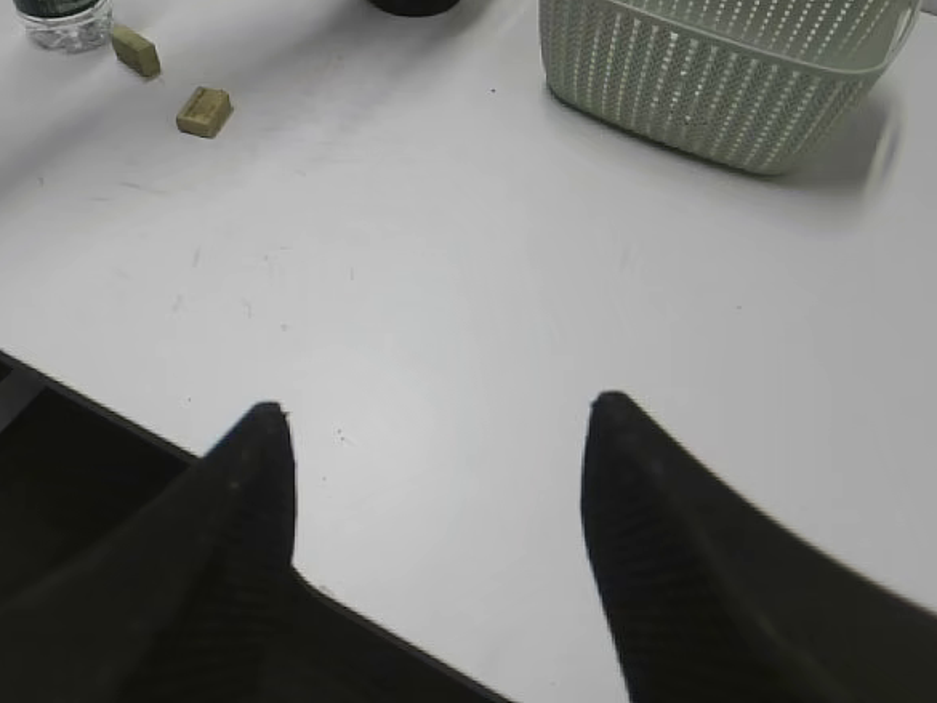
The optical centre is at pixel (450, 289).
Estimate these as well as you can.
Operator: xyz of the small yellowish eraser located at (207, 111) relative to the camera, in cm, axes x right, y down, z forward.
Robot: (-14.9, -10.9, 48.3)
